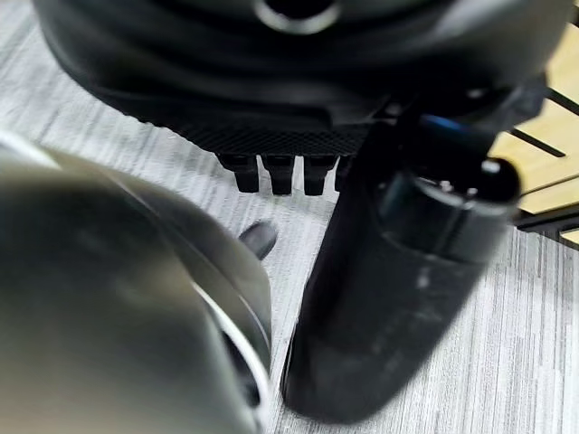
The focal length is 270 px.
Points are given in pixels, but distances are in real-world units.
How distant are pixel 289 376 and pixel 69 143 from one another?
0.66m

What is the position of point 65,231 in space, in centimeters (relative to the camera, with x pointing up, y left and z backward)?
(0.0, 9.1, -10.4)

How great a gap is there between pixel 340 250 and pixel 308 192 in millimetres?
101

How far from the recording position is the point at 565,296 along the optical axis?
2.642ft

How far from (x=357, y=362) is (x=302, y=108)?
0.06 m

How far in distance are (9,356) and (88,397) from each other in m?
0.03

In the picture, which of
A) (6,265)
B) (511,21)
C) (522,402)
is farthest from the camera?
(522,402)

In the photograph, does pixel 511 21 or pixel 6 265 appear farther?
pixel 6 265

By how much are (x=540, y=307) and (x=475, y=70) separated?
1.00 m

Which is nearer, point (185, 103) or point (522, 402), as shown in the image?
point (185, 103)

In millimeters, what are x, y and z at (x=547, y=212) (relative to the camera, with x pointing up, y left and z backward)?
(47, -638, -714)

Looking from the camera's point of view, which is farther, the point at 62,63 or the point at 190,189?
the point at 190,189

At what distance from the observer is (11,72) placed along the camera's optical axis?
0.53 m

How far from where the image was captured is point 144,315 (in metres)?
0.13

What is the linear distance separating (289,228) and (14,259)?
1.686 ft

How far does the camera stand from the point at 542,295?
786 mm

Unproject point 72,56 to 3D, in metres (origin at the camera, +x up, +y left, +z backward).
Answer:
(0.030, 0.040, -0.047)

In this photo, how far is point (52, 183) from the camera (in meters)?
0.10

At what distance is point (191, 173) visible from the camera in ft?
1.88

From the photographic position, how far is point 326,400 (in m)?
0.08

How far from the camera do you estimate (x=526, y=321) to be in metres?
0.76

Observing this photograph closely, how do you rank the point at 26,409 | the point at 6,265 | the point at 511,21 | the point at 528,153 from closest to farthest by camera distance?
the point at 511,21
the point at 26,409
the point at 6,265
the point at 528,153

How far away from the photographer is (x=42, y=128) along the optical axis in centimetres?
52.0
